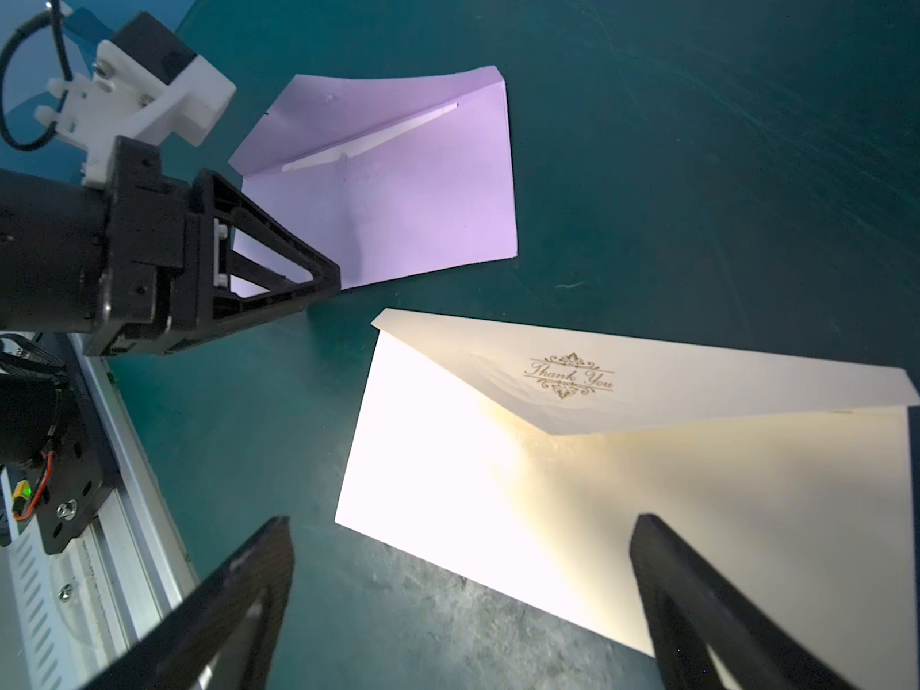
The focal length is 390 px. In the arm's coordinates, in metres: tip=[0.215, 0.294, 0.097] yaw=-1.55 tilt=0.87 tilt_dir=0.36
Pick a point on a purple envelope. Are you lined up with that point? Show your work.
Purple envelope: at (376, 164)
Spot straight below the gripper: (540, 514)
Error right in the picture ≈ -0.098 m
Error up in the picture ≈ 0.203 m
Picture right, in the arm's axes = (cos(yaw), sin(yaw)) = (cos(-1.55), sin(-1.55)) = (0.021, -1.000)
Picture up, in the arm's axes = (-sin(yaw), cos(yaw)) = (1.000, 0.021)
Move = error right * picture right + error up * picture up = -0.098 * (0.021, -1.000) + 0.203 * (1.000, 0.021) = (0.201, 0.102) m
Goal = tip + move = (0.215, 0.294) + (0.201, 0.102) = (0.416, 0.396) m
Length of the move = sqrt(0.201^2 + 0.102^2) = 0.225 m
Lined up (within 0.02 m)? 0.225 >= 0.02, so no
